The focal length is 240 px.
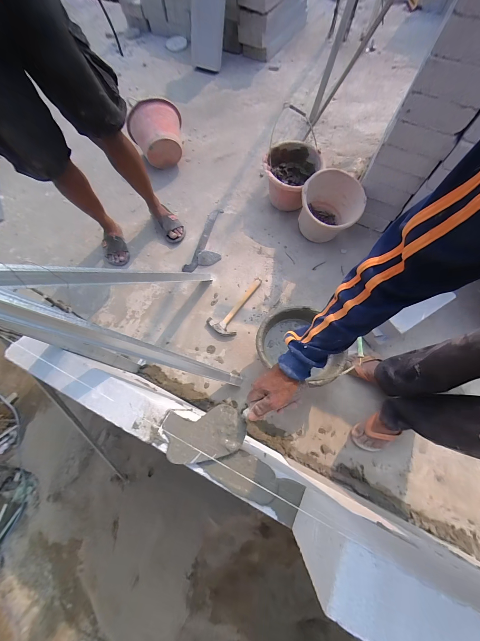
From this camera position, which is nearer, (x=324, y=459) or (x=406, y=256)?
(x=406, y=256)

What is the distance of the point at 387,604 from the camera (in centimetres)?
24.9

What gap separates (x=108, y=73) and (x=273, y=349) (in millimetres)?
983

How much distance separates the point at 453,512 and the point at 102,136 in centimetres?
168.7

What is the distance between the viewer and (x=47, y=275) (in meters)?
0.437

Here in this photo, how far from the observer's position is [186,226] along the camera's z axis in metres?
1.240

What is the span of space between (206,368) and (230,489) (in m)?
0.351

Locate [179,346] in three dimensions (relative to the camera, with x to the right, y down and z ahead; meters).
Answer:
(-0.251, 0.110, 1.007)

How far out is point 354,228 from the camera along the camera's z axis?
1.249 metres

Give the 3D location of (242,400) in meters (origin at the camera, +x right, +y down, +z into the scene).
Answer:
(0.009, 0.306, 0.928)

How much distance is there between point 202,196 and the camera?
1348mm

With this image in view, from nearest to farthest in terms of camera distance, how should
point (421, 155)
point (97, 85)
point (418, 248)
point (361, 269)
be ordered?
point (418, 248)
point (361, 269)
point (97, 85)
point (421, 155)

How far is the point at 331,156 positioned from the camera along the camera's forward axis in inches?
56.27

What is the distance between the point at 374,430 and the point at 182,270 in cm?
101.2

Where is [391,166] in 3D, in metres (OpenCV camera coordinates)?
(0.579, -0.589, 0.926)

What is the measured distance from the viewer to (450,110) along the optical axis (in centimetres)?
72.8

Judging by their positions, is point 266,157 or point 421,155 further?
point 266,157

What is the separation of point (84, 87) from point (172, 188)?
67.2 cm

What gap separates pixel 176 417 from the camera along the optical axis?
507mm

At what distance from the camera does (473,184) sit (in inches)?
8.62

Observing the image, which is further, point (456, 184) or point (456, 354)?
point (456, 354)

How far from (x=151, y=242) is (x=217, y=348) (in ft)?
2.136

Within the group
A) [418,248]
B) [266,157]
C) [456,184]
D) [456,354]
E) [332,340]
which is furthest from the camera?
[266,157]
